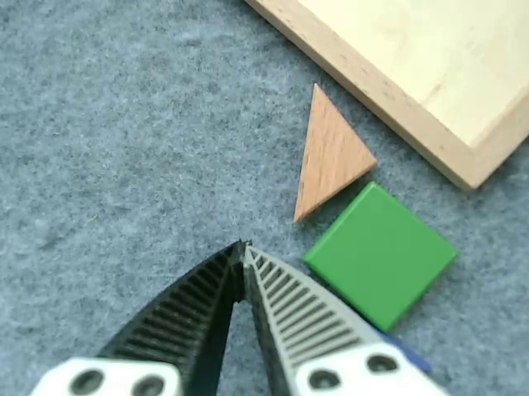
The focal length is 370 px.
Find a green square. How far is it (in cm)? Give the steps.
Position in the image: (380, 256)
Opposite edges: (335, 218), (422, 294)
Size in the image = sqrt((422 - 335)^2 + (294 - 218)^2) = 116 px
True size ≈ 3.4 cm
Depth = focal length * true size / size in the image = 370 * 3.4 / 116 = 10.8 cm
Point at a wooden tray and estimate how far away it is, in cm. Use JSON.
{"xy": [372, 82], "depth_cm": 12.4}
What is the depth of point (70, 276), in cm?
13.8
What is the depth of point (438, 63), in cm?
12.5
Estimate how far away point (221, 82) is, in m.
0.137
